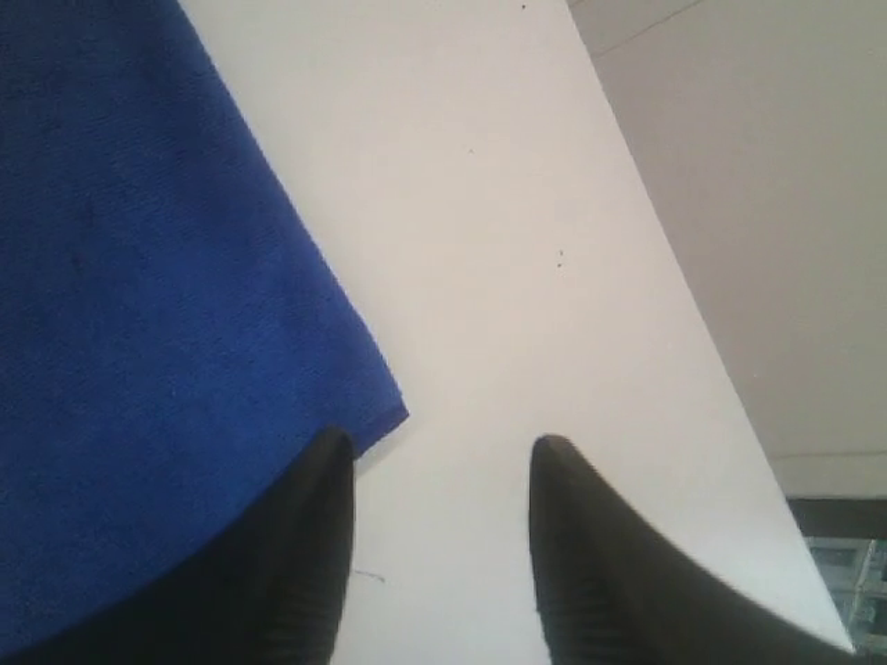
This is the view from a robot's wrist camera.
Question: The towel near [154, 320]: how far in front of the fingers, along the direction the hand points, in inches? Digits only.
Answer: 2.0

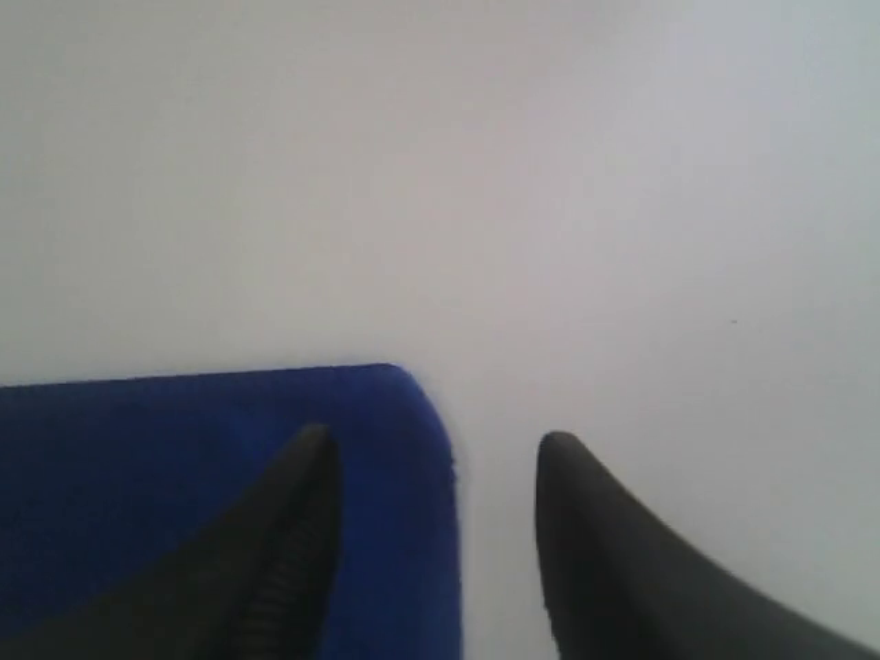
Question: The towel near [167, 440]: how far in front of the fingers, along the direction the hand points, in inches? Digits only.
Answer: 2.2

